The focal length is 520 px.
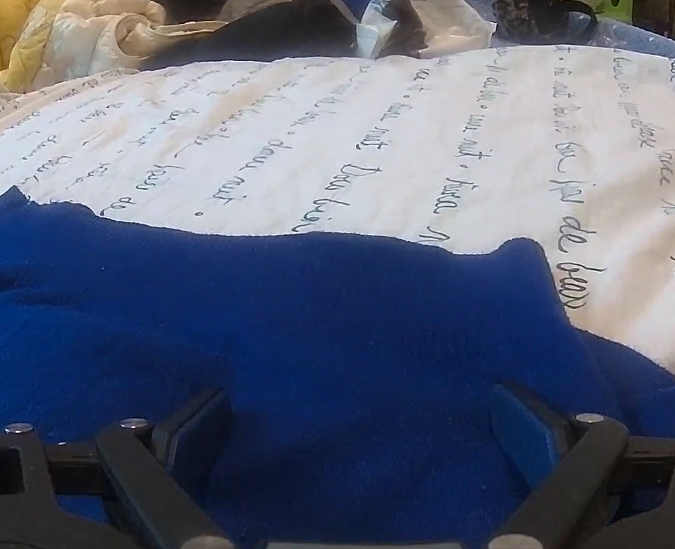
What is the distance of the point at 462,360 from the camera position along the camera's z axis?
0.495 feet

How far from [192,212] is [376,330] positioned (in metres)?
0.17

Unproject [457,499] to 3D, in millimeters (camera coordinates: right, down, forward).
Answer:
(28, 55, 117)

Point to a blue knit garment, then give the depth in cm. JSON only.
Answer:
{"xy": [244, 322], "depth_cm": 17.2}

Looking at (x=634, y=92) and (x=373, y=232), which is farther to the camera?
(x=634, y=92)

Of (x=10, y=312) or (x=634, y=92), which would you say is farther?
(x=634, y=92)

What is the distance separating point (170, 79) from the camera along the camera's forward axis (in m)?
0.59

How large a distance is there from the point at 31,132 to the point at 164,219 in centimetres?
34.7

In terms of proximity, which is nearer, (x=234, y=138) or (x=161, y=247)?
(x=161, y=247)

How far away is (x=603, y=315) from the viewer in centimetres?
18.9

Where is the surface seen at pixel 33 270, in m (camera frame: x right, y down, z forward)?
(-0.140, -0.002, 0.213)

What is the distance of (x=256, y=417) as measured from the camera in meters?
0.14

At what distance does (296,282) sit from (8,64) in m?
0.91

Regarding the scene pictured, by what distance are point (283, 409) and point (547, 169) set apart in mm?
237

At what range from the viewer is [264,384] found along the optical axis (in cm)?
15.2

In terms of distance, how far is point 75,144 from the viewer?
43.7 cm

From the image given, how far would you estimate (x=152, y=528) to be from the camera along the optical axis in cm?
6.2

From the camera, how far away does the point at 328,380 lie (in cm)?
15.1
